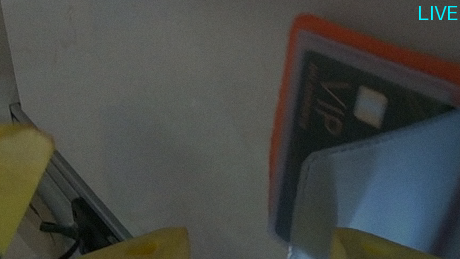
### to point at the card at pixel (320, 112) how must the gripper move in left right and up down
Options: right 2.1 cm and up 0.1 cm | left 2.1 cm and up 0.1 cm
right 2.1 cm and up 0.1 cm

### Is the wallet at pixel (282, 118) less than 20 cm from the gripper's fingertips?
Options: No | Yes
Yes

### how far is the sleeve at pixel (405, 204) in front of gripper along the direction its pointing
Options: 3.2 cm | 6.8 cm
3.2 cm

